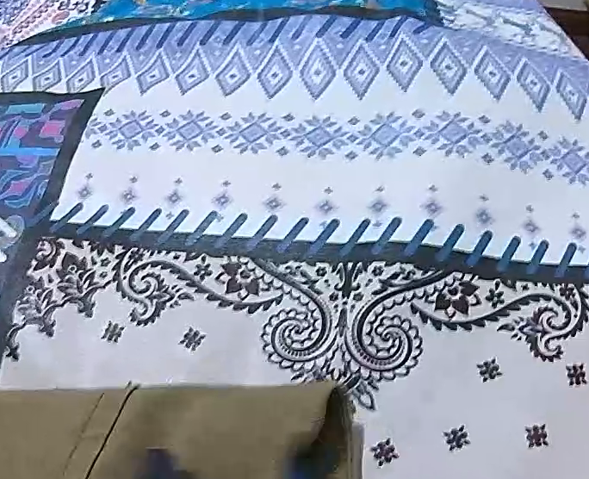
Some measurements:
Can you tell if pixel <584, 444> is closer to the camera than pixel <245, 264>? Yes
Determine whether pixel <474, 95> is located at a distance greater than 11 cm from the camera. Yes
How far into the scene is pixel <404, 267>, counting from the camera? 16.1 cm
Quick one: depth of pixel <484, 380>? 13.7 cm
Depth reading at pixel <46, 124>? 20.3 cm
